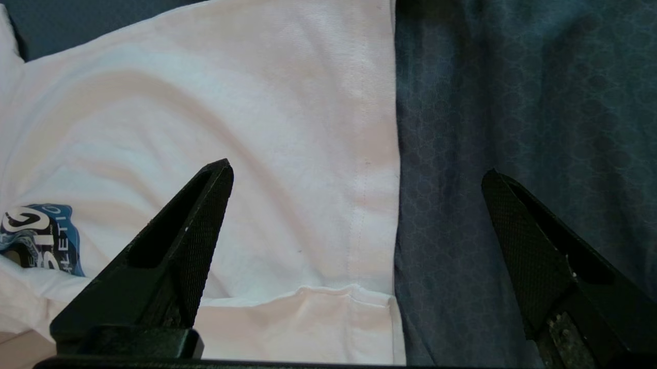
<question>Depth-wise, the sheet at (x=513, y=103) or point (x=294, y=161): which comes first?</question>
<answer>the sheet at (x=513, y=103)</answer>
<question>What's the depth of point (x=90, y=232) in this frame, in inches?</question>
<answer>12.5 inches</answer>
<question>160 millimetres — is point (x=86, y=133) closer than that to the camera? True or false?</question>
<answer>false</answer>
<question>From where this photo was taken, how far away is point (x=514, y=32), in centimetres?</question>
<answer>13.4 centimetres</answer>
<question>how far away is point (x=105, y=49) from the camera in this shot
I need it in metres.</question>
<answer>0.280 metres</answer>
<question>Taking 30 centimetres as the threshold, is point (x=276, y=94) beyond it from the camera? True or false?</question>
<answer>false</answer>
